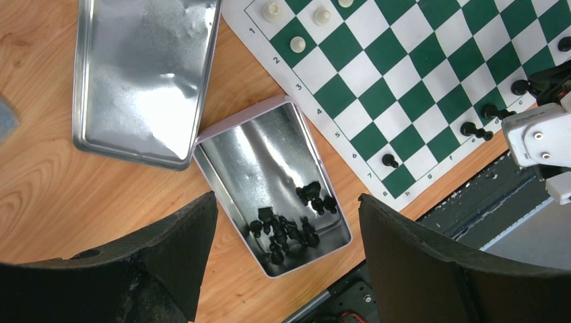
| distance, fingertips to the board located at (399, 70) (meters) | 0.26 |
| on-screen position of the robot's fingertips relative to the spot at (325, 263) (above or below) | above |
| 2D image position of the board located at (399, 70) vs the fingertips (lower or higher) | higher |
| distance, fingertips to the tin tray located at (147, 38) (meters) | 0.24 |
